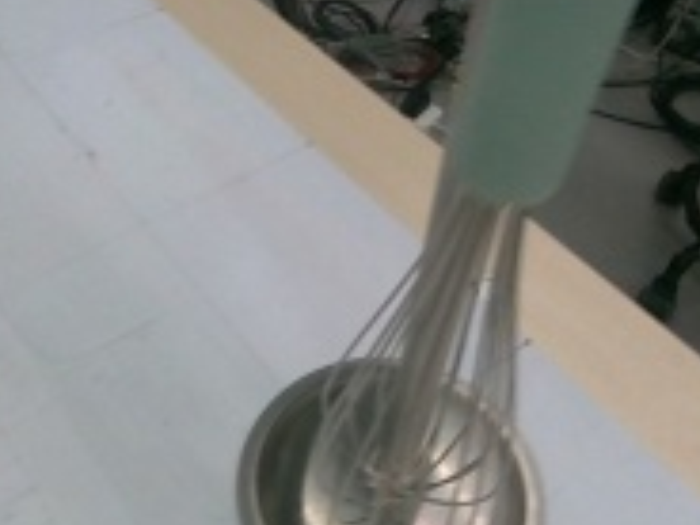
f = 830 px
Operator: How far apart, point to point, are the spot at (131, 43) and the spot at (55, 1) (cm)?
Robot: around 8.8 cm
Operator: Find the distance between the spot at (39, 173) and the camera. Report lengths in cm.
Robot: around 52.6 cm
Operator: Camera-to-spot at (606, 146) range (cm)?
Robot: around 161.0 cm
